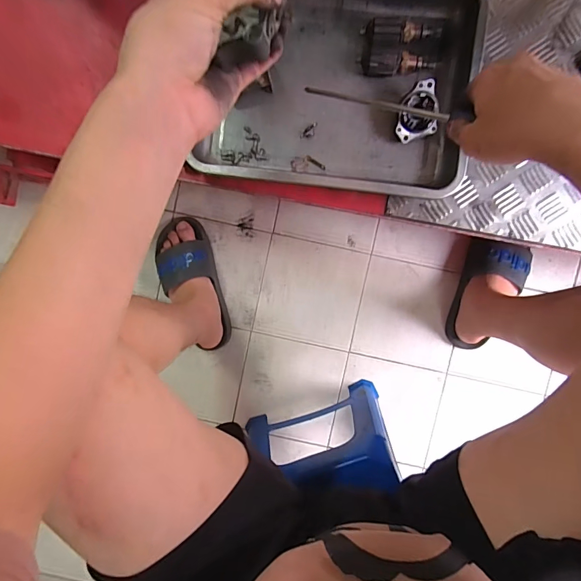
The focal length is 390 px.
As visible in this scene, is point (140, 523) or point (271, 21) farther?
point (140, 523)

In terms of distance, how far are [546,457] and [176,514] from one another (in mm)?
314

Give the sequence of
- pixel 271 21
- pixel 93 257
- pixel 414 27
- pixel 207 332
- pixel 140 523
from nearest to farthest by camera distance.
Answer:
pixel 93 257
pixel 271 21
pixel 140 523
pixel 414 27
pixel 207 332

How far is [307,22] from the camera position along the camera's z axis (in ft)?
1.894

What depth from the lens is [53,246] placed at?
20.7cm

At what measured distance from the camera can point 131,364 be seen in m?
0.307

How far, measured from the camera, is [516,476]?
13.39 inches

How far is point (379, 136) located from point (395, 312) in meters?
0.344

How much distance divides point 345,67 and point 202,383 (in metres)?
0.611

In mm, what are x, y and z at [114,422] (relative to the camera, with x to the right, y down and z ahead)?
(-129, 97, 280)

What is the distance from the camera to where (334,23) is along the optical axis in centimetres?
57.7

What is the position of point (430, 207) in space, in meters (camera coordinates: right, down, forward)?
(0.211, -0.124, 0.582)

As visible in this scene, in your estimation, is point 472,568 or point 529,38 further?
point 529,38

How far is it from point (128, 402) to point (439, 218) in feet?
1.615

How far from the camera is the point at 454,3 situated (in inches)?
21.15

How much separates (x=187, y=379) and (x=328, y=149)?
19.96 inches

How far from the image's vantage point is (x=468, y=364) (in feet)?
2.449

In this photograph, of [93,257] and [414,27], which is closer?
[93,257]

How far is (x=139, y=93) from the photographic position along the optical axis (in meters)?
0.211

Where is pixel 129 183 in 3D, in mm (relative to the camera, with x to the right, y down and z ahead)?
(-91, -60, 221)

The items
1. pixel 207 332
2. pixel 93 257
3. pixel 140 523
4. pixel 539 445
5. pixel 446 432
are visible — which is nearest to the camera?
pixel 93 257

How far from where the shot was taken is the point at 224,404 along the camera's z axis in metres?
0.783

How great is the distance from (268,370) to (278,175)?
398 mm
